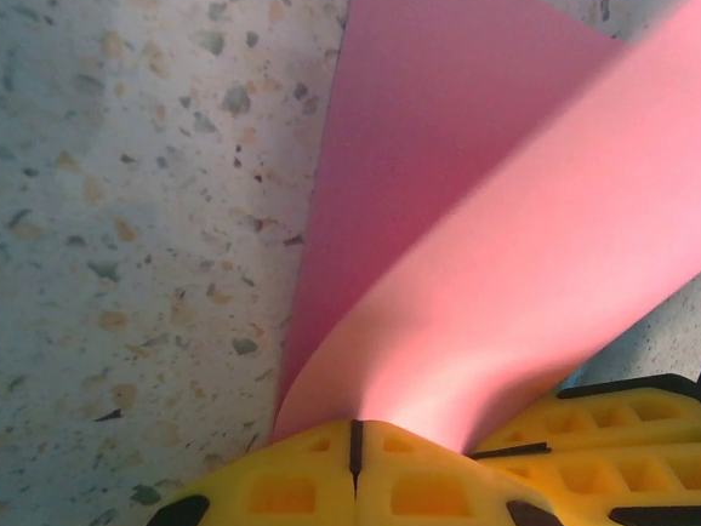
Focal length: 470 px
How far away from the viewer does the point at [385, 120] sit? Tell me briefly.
Roughly 7 centimetres.
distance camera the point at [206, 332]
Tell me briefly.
Somewhere near 7 centimetres.
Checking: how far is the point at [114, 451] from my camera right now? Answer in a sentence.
It's about 6 centimetres away.
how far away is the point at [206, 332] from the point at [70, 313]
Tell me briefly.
Straight line: 2 centimetres.
